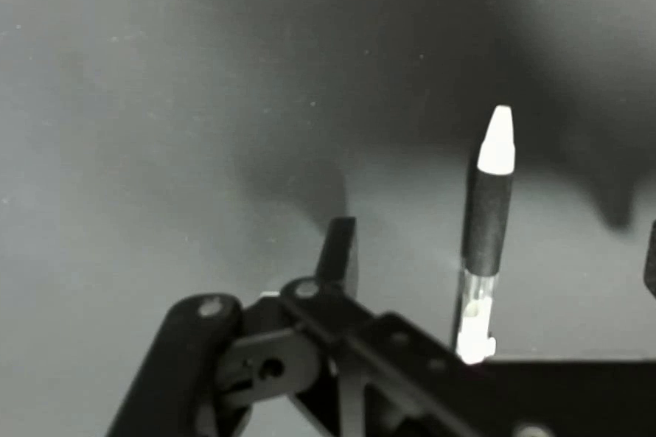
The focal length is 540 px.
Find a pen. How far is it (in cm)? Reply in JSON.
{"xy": [489, 223], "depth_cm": 17.0}
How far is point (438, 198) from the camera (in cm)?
17.3
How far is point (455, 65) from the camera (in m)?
0.16
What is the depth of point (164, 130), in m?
0.16
